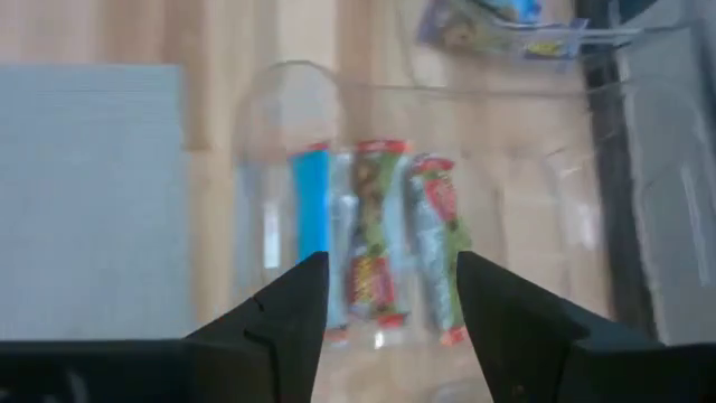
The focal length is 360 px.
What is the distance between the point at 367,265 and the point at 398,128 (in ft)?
0.358

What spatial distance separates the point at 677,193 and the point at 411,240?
0.228 metres

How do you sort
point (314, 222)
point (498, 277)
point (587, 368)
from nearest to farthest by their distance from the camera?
point (587, 368)
point (498, 277)
point (314, 222)

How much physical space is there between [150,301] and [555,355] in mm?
246

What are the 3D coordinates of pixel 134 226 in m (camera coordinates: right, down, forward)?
(-0.149, 0.016, 0.241)

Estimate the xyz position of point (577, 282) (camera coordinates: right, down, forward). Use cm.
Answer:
(17.7, 6.4, 29.1)

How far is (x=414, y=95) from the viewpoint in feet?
0.951

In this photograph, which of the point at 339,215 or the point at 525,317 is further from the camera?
the point at 339,215

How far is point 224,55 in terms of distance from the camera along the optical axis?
270mm

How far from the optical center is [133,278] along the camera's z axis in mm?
236

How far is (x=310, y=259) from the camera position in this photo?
101mm

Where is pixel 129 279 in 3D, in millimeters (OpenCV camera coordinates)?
(-150, 50, 235)

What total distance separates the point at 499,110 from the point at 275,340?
0.293m

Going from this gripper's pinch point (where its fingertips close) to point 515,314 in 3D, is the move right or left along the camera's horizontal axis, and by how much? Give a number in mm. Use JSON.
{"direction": "right", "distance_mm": 21}

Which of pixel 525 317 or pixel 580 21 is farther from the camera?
pixel 580 21

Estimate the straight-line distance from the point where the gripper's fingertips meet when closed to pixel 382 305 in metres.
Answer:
0.148

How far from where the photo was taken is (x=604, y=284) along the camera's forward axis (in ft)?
0.967

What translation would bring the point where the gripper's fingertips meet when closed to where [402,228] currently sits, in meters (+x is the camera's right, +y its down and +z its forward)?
(0.021, 0.000, 0.158)

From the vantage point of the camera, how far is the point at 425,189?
0.905 ft

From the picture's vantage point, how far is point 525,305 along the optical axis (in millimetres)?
72

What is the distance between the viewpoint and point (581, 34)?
0.973ft

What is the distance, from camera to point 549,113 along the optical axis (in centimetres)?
31.1

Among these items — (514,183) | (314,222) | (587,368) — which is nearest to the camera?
(587,368)

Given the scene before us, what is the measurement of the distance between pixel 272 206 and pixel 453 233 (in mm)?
136

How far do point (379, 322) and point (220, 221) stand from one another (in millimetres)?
132

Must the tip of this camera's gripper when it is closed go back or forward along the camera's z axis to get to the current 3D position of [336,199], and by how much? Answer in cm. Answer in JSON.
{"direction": "forward", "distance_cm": 14.0}
